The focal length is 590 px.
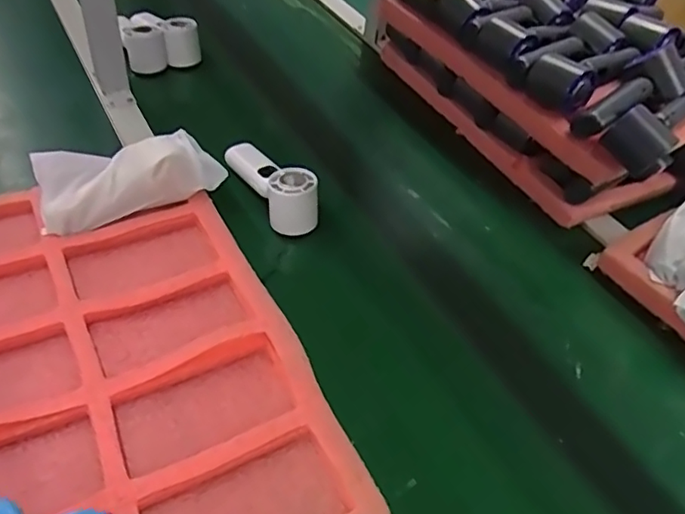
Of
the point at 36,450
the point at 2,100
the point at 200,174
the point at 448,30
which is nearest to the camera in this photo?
the point at 36,450

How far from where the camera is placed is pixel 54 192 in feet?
1.91

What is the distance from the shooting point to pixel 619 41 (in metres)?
0.74

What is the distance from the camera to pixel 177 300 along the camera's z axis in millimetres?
552

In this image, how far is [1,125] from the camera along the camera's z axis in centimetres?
70.7

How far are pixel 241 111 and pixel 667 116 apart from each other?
0.71 meters

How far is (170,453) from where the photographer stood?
441 mm

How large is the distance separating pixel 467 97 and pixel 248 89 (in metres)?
0.43

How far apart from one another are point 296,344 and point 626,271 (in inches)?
14.42

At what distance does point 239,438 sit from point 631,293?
44.0 centimetres

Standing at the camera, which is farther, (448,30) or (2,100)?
(448,30)

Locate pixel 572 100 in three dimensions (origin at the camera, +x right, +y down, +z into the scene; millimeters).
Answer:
(259, -177, 680)

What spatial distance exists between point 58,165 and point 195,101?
0.44 meters

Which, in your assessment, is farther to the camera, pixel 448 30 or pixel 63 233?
pixel 448 30

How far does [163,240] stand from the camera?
607 mm

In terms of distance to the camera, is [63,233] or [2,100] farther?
[2,100]

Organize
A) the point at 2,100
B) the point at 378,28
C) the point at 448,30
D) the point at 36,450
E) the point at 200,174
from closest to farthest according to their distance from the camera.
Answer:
the point at 36,450 < the point at 200,174 < the point at 2,100 < the point at 448,30 < the point at 378,28

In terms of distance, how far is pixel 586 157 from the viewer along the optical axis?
67.6 centimetres

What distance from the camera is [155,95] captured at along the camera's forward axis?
0.91 meters

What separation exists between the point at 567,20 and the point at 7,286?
2.488ft

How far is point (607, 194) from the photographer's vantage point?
0.72 m

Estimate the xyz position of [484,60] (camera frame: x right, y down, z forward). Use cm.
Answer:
(18.2, -25.4, 77.1)

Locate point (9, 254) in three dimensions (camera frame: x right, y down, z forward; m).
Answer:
(-0.317, -0.002, 0.541)
